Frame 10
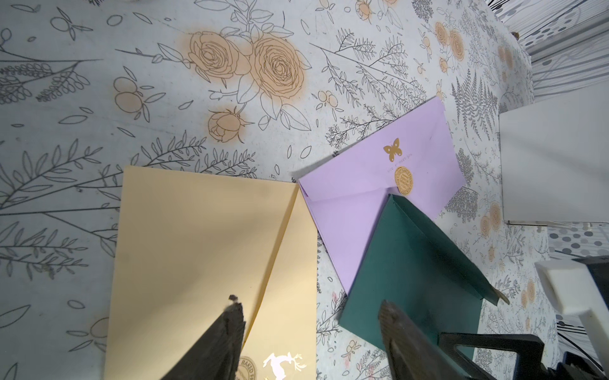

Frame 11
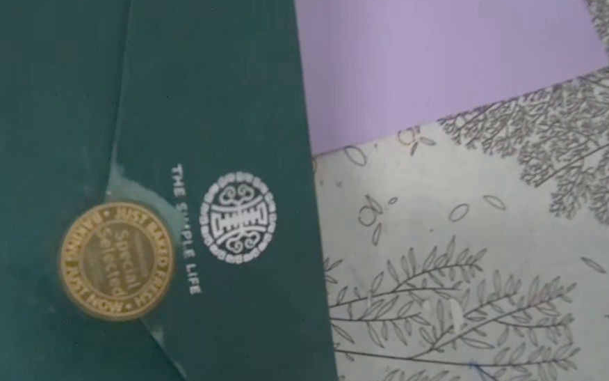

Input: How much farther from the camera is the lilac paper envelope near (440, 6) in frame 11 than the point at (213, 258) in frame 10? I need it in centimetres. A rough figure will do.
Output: 6 cm.
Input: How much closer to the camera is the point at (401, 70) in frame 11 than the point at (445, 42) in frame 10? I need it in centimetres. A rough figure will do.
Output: 11 cm.
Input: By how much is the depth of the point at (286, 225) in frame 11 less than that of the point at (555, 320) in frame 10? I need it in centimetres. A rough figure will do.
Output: 37 cm.
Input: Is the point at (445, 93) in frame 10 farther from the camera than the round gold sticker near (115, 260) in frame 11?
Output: Yes.
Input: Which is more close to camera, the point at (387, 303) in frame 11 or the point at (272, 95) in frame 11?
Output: The point at (272, 95) in frame 11.
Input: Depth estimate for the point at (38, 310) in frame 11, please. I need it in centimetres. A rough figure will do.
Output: 9 cm.
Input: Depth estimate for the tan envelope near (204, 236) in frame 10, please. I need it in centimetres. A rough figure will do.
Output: 12 cm.
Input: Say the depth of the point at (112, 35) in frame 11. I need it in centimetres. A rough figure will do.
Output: 10 cm.
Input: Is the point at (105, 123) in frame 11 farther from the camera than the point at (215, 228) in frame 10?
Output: No.
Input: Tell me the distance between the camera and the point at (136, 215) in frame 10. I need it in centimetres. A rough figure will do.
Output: 10 cm.
